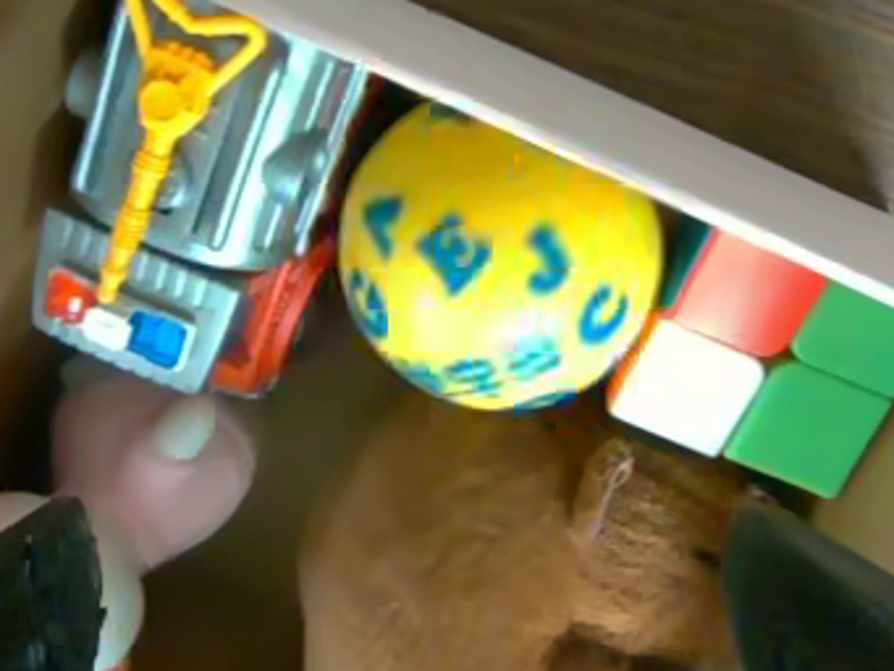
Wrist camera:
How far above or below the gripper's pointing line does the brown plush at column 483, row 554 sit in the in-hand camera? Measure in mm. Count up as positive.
-60
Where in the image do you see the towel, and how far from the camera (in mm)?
Towel not found.
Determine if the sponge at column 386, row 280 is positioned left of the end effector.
No sponge in this image.
